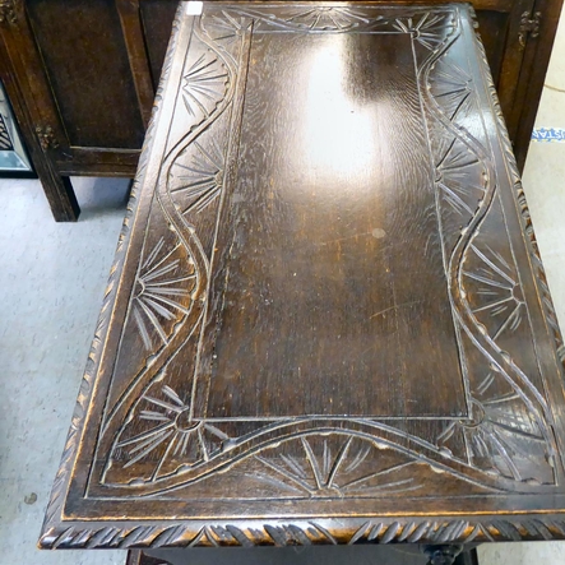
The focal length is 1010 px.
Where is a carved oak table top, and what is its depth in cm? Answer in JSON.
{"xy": [325, 304], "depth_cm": 138.8}
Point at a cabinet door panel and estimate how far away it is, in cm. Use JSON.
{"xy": [88, 70], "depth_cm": 220.0}
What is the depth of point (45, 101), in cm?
224.1
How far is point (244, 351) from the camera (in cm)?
133.4
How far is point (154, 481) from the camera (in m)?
1.21
